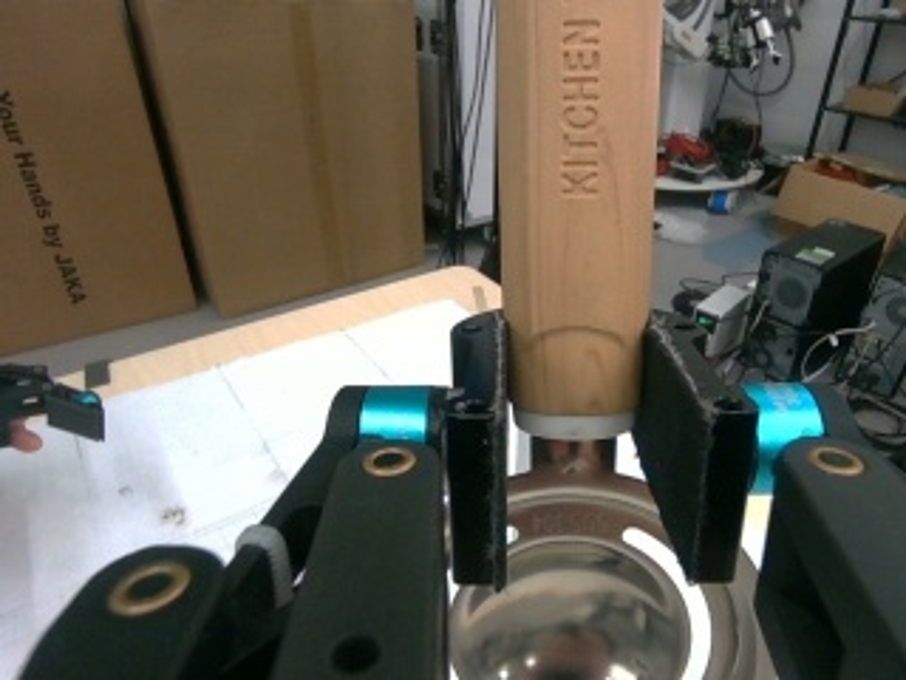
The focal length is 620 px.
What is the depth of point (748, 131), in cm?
294.2
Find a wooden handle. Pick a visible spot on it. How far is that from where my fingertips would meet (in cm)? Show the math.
Where the fingertips would meet: pixel (557, 375), depth ~ 11.2 cm
Wooden handle: pixel (578, 46), depth ~ 8.6 cm
Forward = object depth - fingertip depth = 8.6 - 11.2 = -2.6 cm
Right of the fingertips ~ 0.1 cm
Down from the fingertips ~ -4.8 cm
Total distance = sqrt(forward**2 + right**2 + down**2) = sqrt((-2.6)**2 + 0.1**2 + (-4.8)**2) = 5.5 cm
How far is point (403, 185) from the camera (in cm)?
212.1
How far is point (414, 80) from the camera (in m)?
1.996
